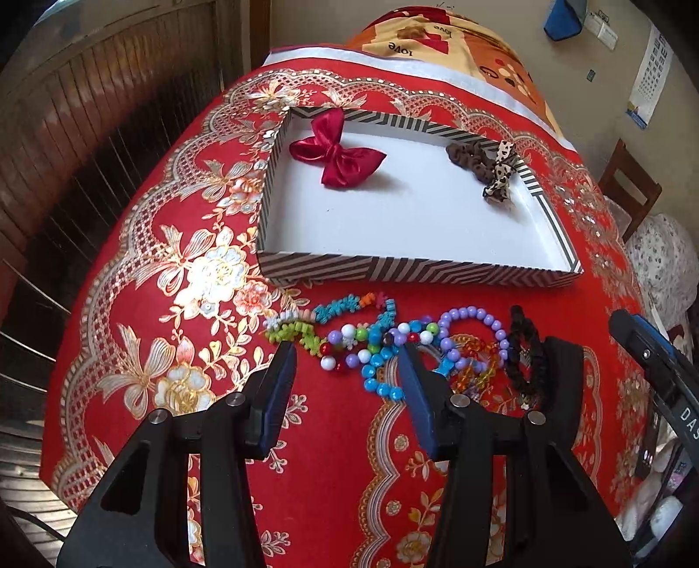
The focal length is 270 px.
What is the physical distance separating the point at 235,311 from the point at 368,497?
0.165m

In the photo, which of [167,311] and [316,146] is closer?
[167,311]

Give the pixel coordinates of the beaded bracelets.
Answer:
(362,336)

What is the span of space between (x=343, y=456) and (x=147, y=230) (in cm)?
26.6

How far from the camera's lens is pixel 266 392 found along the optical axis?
84 millimetres

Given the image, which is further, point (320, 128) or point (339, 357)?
point (320, 128)

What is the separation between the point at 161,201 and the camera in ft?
0.755

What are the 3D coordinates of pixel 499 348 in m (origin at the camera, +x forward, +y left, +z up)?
(0.201, -0.132, -0.053)

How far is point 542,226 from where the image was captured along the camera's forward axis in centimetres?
27.7

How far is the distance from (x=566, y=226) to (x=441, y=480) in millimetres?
394

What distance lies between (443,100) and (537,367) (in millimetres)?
429

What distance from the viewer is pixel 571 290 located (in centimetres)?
24.8

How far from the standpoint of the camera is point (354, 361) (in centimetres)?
17.7

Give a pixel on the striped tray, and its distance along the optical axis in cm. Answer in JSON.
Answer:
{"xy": [419, 268], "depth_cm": 19.2}

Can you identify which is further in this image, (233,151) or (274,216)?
(233,151)

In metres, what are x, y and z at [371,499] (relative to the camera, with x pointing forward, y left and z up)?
(0.140, -0.017, -0.143)

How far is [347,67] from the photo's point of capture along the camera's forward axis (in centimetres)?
36.0

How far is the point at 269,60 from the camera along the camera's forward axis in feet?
1.228

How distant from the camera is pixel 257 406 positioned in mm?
77
